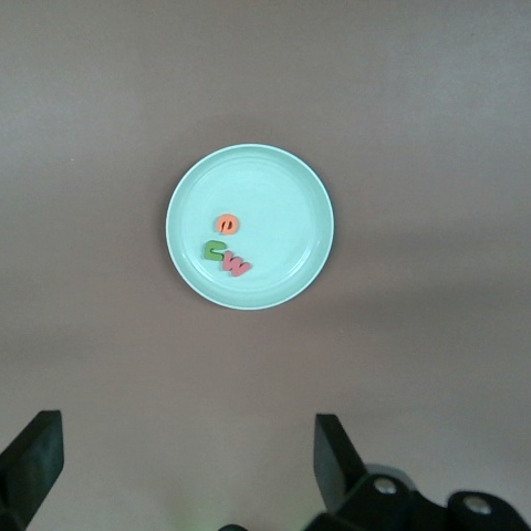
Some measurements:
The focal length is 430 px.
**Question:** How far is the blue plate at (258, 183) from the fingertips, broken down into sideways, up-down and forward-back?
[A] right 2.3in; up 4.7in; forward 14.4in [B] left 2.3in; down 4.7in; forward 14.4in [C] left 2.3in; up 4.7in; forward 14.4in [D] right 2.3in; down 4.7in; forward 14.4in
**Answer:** A

